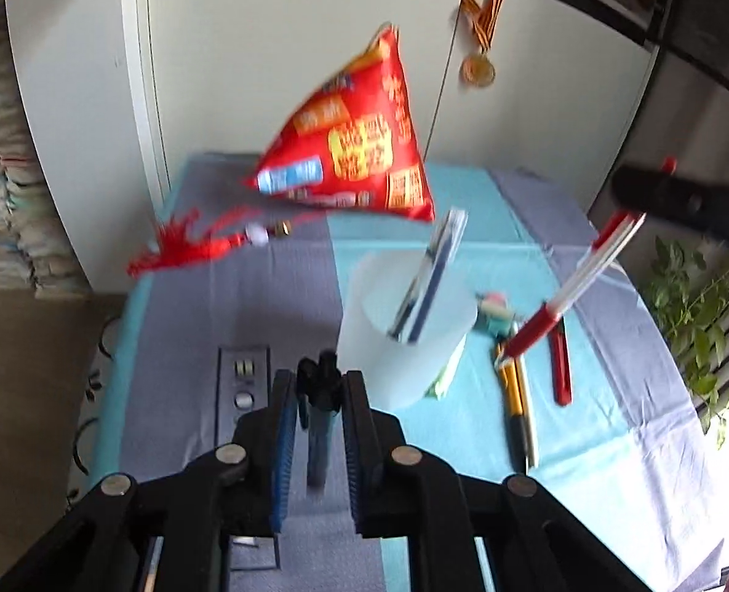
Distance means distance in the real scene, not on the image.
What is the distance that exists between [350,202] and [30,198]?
2.709 ft

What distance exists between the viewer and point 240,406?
24.3cm

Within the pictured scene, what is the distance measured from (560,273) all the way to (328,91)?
1.056ft

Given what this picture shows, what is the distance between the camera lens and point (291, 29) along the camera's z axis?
49.2 cm

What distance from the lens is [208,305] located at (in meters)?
0.291

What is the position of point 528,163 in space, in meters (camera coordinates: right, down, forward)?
(0.385, -0.300, 0.778)

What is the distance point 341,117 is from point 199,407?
0.267 m

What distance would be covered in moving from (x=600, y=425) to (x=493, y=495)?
28.9 cm

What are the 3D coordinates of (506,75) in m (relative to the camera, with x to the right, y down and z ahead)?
(0.288, -0.420, 0.606)

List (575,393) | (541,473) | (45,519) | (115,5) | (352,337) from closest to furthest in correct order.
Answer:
(352,337)
(541,473)
(575,393)
(115,5)
(45,519)

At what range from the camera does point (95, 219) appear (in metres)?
0.621

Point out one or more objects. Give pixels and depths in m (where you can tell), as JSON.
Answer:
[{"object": "translucent white plastic cup", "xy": [402, 334]}, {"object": "slim black plastic pen", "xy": [320, 409], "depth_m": 0.115}]

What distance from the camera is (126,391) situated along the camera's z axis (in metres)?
0.226

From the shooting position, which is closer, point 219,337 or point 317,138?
point 219,337

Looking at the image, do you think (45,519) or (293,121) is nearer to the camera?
(293,121)

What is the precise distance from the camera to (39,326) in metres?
0.747

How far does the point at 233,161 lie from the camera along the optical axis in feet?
1.444

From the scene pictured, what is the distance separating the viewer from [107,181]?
1.849 ft
